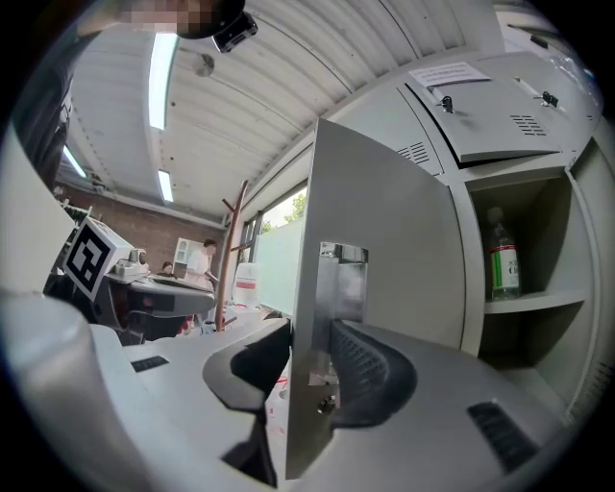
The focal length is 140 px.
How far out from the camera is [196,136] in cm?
142.1

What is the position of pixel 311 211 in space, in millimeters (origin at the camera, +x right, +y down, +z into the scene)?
(0, -29, 112)

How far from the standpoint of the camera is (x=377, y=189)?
12.7 cm

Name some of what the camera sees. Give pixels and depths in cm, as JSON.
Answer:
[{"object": "latch plate", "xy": [342, 289], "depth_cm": 10.9}]

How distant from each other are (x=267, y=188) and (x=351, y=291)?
98.38 inches

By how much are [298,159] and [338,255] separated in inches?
75.59

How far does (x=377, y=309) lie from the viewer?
114 millimetres

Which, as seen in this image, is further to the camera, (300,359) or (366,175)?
(366,175)

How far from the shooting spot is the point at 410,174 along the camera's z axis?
0.142m

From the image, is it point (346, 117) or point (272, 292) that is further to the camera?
point (272, 292)

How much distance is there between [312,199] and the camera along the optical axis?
11.4 cm

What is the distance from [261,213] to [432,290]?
324.8 cm

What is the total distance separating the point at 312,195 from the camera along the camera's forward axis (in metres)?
0.115

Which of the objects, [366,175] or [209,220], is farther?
[209,220]

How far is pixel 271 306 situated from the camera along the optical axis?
6.834 feet

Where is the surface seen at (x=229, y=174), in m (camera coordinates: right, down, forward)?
(-1.511, -1.349, 2.286)

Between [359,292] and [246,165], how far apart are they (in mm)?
2691

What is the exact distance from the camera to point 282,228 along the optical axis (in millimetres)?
2217
